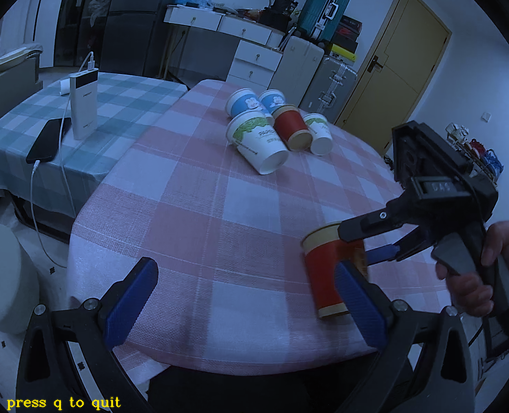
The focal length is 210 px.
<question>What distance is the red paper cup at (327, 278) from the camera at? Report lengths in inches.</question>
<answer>about 7.6 inches</answer>
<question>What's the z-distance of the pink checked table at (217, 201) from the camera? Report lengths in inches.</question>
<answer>about 10.0 inches</answer>
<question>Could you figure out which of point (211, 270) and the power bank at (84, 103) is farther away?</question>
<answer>the power bank at (84, 103)</answer>
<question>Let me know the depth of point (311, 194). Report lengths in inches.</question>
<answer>about 13.6 inches</answer>
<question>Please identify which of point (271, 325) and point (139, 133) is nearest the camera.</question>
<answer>point (271, 325)</answer>
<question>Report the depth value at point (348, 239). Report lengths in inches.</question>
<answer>about 6.8 inches</answer>
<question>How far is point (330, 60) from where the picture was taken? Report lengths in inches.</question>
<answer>about 54.0 inches</answer>
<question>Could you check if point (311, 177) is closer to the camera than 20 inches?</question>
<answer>yes</answer>
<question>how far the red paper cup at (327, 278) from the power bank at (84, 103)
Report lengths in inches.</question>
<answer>about 20.5 inches</answer>
